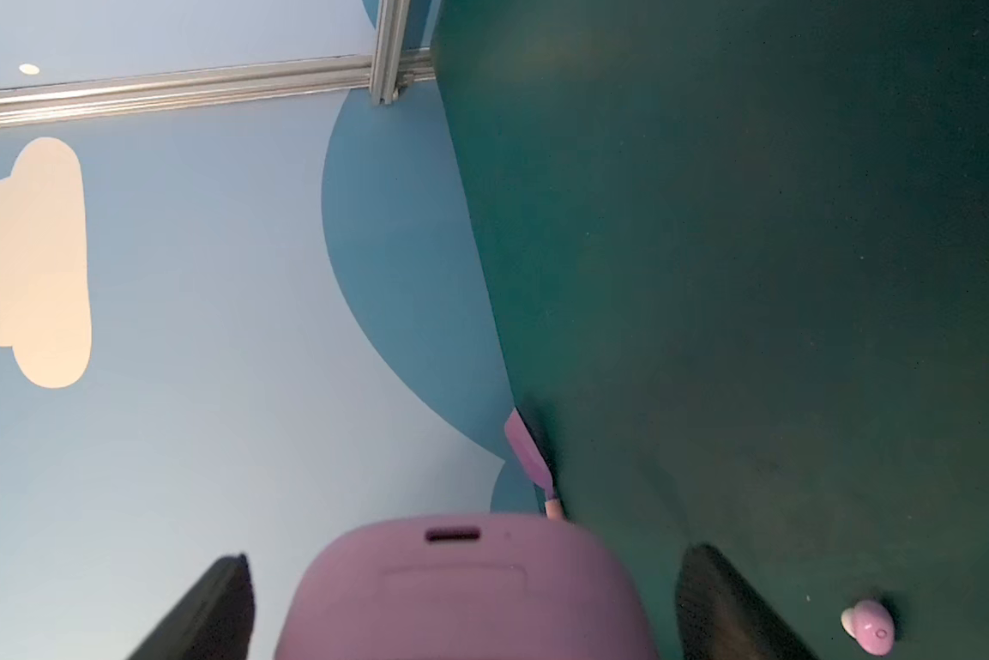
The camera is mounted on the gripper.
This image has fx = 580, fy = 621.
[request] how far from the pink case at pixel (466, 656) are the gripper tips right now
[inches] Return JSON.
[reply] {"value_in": 1.1}
